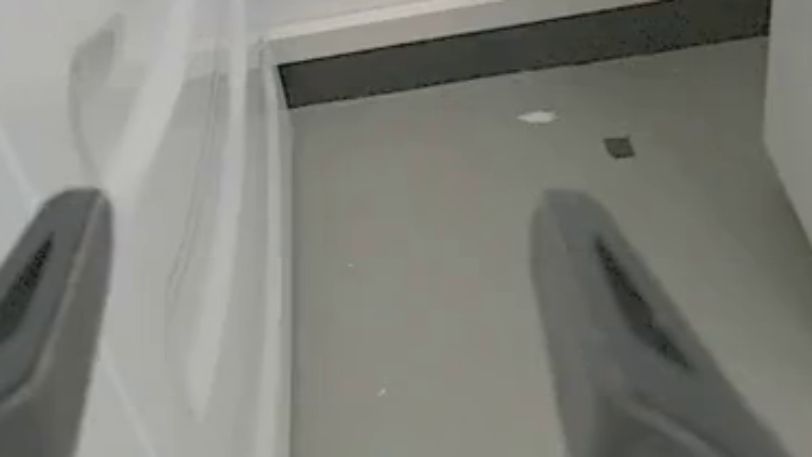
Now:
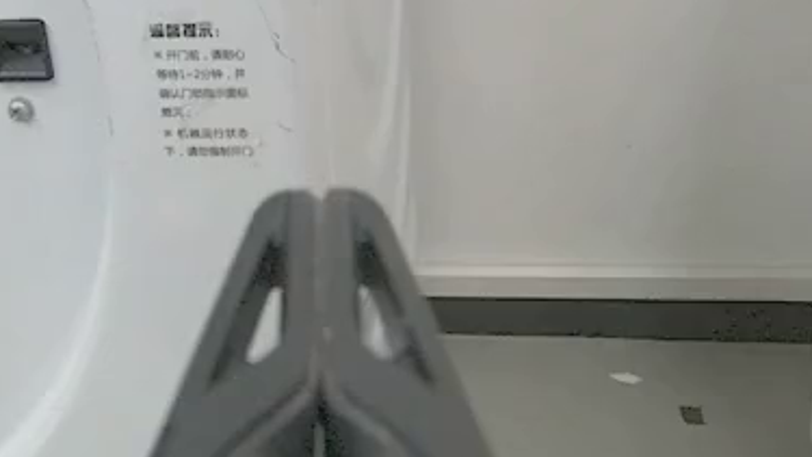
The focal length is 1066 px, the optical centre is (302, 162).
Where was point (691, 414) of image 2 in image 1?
[619, 147]
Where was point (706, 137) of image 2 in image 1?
out of view
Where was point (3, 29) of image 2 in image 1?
out of view
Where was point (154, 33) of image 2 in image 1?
out of view
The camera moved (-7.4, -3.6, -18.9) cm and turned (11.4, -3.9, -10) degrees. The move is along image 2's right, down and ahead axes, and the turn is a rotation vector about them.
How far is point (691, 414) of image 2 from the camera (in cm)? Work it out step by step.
Same point in image 1: (619, 147)
Lens distortion: small
Without the rotation = (619, 147) rotated by (-11.4, 3.9, 10) degrees = (687, 428)
Disparity in y = 428 - 414 = 14 px
Pixels from centre = 428 - 162 = 266 px
Depth = (focal length · move down - pixels from centre · move ahead) / disparity = (1066 · (-3.6) - 266 · (-18.9)) / 14 = (-3837.6 - (-5027.4)) / 14 = 1189.8 / 14 = 85.0 cm
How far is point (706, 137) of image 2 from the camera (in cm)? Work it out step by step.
Same point in image 1: out of view, so can't triangulate
Depth by eye ≈ 85.7 cm
